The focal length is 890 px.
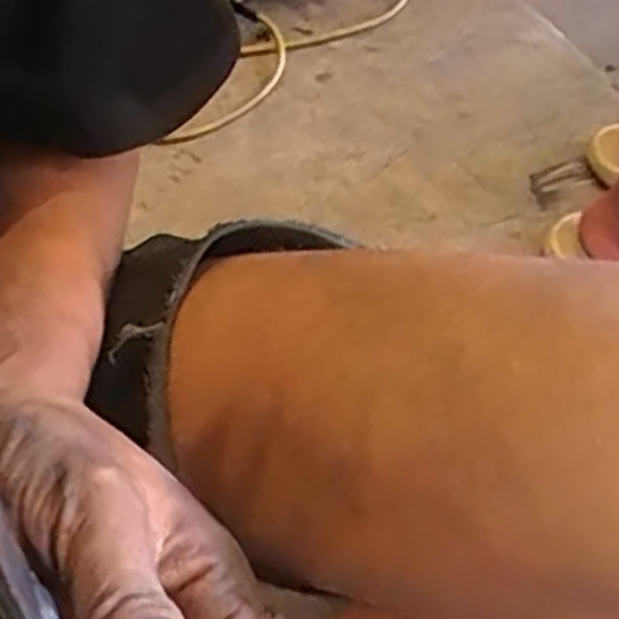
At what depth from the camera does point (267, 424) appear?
285 mm

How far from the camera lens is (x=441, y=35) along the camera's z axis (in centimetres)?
112.9

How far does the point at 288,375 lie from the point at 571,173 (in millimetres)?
738

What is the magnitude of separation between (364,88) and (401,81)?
0.050m

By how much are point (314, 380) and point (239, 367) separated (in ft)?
0.108

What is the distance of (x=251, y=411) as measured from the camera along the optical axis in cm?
29.1

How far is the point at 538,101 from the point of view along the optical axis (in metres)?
1.009

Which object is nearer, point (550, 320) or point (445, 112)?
point (550, 320)

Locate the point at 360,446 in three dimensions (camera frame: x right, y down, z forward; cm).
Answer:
(1.5, 3.9, 25.6)

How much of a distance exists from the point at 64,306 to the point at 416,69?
0.847 meters

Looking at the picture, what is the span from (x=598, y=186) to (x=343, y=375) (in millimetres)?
723

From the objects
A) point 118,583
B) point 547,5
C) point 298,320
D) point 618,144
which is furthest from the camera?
point 547,5

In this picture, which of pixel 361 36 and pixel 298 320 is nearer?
pixel 298 320

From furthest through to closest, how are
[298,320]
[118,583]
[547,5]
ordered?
1. [547,5]
2. [298,320]
3. [118,583]

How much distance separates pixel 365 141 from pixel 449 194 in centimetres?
11.0

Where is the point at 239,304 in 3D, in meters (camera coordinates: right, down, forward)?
(-0.024, -0.002, 0.310)

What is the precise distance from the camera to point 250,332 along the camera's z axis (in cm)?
29.9

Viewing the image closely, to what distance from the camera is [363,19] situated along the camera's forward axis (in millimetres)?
1134

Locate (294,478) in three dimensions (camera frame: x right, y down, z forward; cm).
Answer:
(-0.5, 5.2, 27.8)

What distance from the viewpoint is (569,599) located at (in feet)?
0.746

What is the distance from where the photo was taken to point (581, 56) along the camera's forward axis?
104.8 cm

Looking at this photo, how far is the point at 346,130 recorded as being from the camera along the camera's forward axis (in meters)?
0.978

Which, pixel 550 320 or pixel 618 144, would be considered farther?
pixel 618 144
